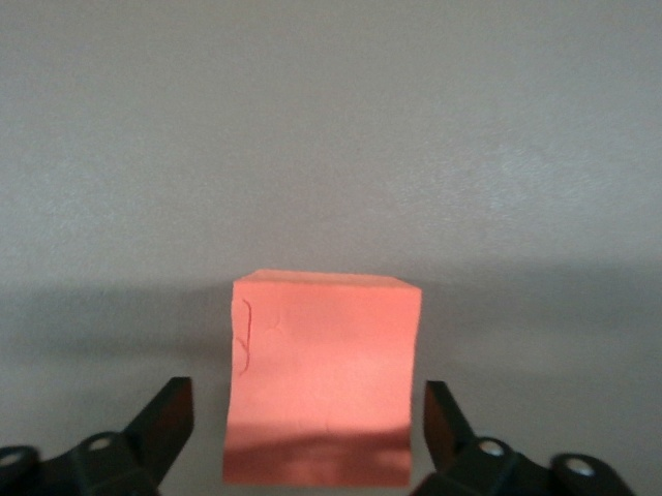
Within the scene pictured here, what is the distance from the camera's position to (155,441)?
120 millimetres

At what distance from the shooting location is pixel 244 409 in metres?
0.118

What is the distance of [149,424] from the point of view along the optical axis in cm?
11.6

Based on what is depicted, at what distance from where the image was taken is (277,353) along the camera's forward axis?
117 millimetres

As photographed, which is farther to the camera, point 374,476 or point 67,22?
point 67,22

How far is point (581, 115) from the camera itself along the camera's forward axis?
7.05 inches

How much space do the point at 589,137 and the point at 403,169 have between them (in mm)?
86

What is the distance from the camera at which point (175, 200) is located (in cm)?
17.3

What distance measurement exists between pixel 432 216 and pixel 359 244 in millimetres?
35

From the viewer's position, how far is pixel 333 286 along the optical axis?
11.7 cm

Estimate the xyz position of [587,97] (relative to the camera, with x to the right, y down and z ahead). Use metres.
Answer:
(0.114, -0.070, 0.179)

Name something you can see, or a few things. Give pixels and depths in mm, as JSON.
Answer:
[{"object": "orange block", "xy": [323, 377], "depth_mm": 118}]

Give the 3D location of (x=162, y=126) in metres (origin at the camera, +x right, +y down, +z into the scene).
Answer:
(-0.074, -0.055, 0.173)

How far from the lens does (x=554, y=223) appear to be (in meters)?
0.179

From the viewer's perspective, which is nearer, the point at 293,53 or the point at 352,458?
the point at 352,458

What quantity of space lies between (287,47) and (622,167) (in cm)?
16.0

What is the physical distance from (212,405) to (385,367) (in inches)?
3.75
